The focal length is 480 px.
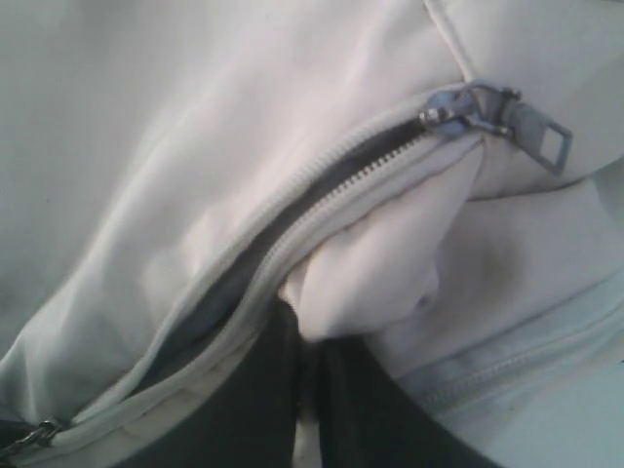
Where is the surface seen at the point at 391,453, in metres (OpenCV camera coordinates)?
(0.010, 0.031, 0.062)

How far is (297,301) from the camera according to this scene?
104mm

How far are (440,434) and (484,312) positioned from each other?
0.173 feet

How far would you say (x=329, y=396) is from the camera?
8.4 cm

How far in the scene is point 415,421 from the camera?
0.071 m

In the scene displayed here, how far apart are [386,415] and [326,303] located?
0.028m

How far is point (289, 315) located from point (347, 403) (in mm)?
32

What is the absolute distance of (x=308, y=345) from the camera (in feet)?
0.326

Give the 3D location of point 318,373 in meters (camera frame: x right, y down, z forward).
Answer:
(0.002, 0.033, 0.099)

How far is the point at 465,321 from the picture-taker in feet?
0.377

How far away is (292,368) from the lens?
3.52 inches

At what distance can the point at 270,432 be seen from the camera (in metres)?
0.066

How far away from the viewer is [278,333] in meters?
0.098

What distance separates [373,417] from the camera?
0.072 metres

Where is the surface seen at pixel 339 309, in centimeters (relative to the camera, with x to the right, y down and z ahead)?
(0.6, 1.9, 9.5)
